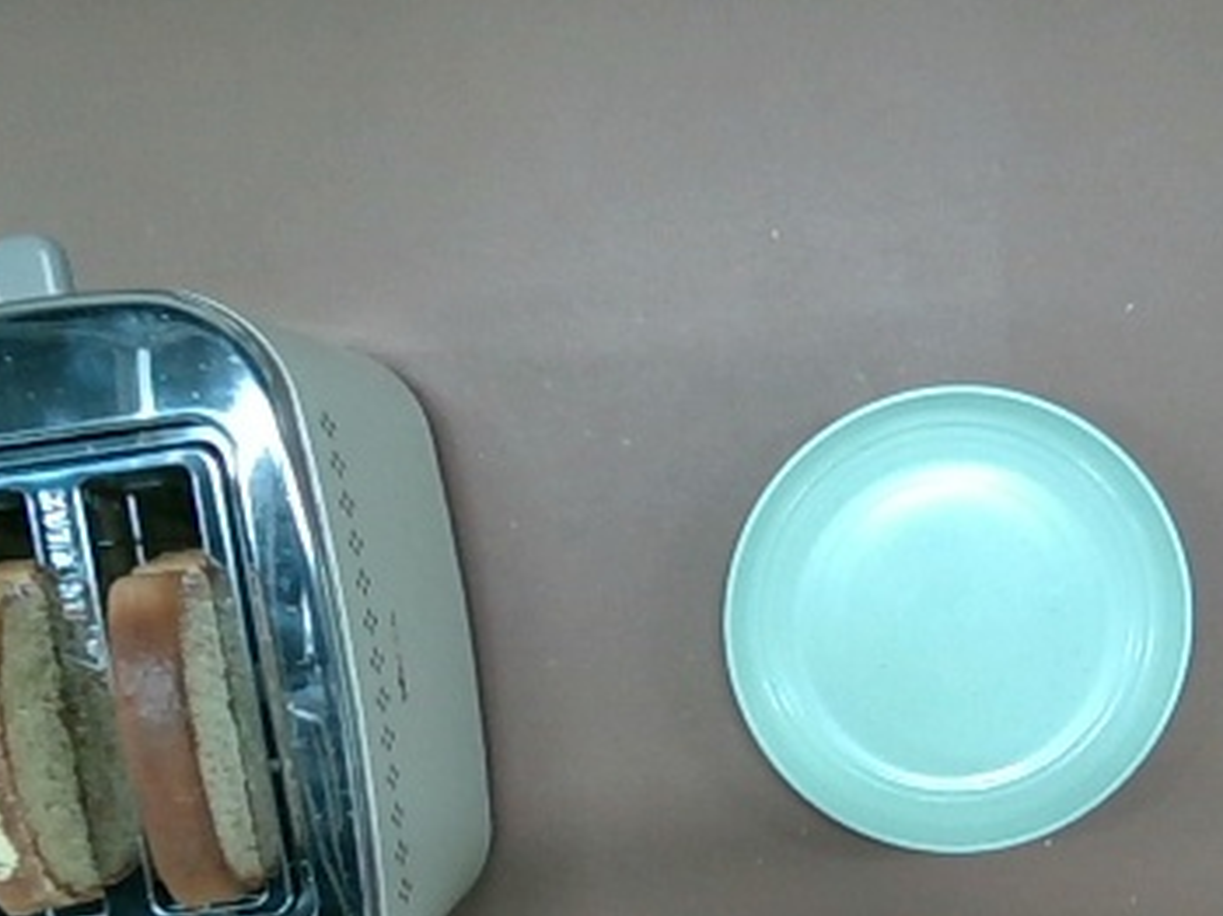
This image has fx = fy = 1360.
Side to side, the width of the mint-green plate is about 19.8 centimeters.
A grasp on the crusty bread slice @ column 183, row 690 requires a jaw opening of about 4.0 centimeters.
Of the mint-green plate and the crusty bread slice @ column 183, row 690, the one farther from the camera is the mint-green plate.
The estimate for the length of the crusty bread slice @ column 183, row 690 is 10.2 centimeters.
